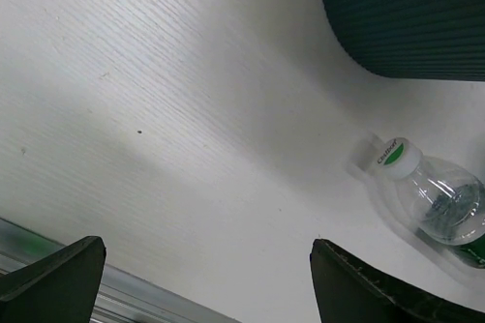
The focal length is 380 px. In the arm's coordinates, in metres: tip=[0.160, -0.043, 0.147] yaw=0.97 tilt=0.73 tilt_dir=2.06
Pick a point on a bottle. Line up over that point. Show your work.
Bottle: at (446, 201)
Spot straight below the gripper: (140, 182)
Offset right in the picture ≈ 0.248 m
Offset up in the picture ≈ -0.026 m
Picture right, in the arm's axes = (cos(yaw), sin(yaw)) = (cos(0.97), sin(0.97)) = (0.565, 0.825)
Picture up, in the arm's axes = (-sin(yaw), cos(yaw)) = (-0.825, 0.565)
Move = offset right * picture right + offset up * picture up = 0.248 * (0.565, 0.825) + (-0.026) * (-0.825, 0.565) = (0.162, 0.190) m
New position = tip + move = (0.160, -0.043) + (0.162, 0.190) = (0.322, 0.147) m
Length of the move = sqrt(0.162^2 + 0.190^2) = 0.250 m
Lined up before moving (within 0.02 m)? 0.250 >= 0.02, so no
